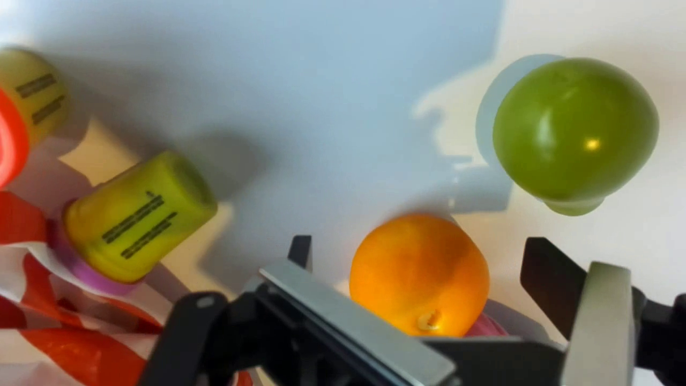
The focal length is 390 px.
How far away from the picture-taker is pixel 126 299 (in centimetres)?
18.6

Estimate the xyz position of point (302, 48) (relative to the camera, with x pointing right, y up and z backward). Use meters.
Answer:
(-0.019, 0.068, -0.182)

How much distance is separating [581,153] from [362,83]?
103 mm

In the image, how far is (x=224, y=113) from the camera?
0.631ft

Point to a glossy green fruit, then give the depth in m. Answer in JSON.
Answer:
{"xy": [576, 128], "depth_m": 0.166}

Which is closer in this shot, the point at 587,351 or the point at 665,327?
the point at 587,351

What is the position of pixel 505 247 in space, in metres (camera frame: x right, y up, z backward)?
(0.108, -0.035, -0.262)

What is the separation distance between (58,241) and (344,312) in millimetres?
139

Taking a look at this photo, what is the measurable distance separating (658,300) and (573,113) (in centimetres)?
23.3

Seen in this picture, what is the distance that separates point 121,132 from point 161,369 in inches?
5.72

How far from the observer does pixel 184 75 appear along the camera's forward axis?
0.18 m

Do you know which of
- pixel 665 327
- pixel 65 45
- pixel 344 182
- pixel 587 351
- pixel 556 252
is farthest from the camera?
pixel 344 182

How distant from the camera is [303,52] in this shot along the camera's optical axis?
0.18 metres

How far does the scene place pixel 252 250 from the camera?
23.6 cm

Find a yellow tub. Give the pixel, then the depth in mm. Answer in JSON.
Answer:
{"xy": [142, 220], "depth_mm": 170}

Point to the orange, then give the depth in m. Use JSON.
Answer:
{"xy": [420, 273], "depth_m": 0.195}

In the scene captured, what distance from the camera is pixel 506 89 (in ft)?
0.68

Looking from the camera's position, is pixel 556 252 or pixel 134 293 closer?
pixel 556 252

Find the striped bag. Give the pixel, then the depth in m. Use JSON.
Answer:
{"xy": [81, 348], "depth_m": 0.183}

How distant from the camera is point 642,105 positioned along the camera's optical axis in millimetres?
164

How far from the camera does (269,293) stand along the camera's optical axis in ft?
0.36
